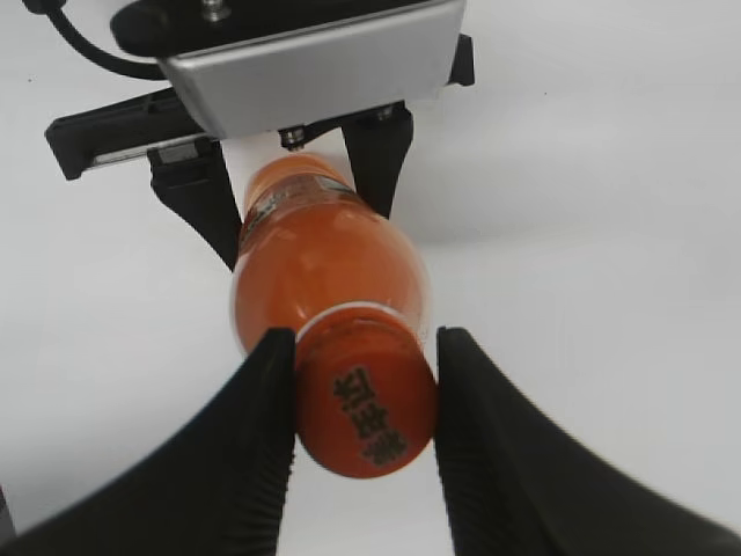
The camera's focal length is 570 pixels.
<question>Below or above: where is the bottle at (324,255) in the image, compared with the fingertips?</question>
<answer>above</answer>
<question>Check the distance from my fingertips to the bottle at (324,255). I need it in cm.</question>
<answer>~3.4 centimeters</answer>
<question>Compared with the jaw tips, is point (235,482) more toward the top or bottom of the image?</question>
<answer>bottom</answer>
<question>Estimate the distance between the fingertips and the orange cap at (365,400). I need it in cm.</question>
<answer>~1.6 centimeters</answer>
